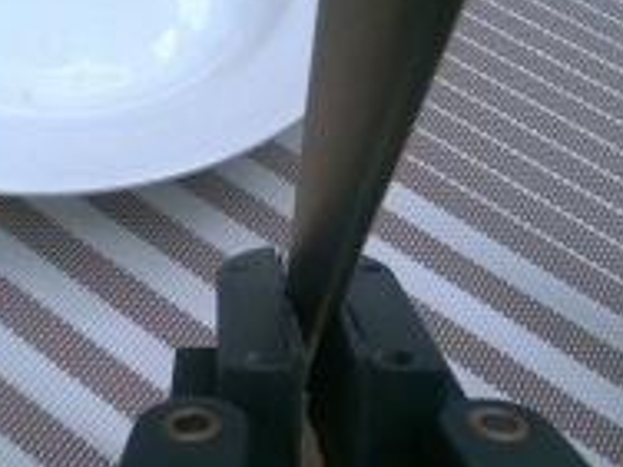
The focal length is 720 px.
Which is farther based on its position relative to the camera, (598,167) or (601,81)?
(601,81)

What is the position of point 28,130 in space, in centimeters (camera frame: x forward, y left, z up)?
(19.1, 7.8, 2.8)

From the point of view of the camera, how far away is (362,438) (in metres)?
0.076

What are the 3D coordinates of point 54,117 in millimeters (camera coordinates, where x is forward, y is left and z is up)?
(218, 80, 36)

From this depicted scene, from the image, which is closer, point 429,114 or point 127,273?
point 127,273

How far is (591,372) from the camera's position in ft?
0.717

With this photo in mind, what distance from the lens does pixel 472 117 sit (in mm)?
261

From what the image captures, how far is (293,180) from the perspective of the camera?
0.766 ft

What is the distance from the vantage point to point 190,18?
0.823 ft

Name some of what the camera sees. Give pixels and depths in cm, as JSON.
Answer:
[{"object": "dark utensil handle", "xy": [379, 54], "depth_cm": 5.8}]

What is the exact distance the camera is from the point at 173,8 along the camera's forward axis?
252 mm

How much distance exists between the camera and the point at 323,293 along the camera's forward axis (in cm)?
8.2

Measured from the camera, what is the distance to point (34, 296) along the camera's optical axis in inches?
7.75

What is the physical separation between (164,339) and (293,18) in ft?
0.359

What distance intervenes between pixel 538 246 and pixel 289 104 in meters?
0.094

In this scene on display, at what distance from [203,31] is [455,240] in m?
0.109

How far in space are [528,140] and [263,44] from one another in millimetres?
99

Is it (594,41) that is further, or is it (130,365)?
(594,41)
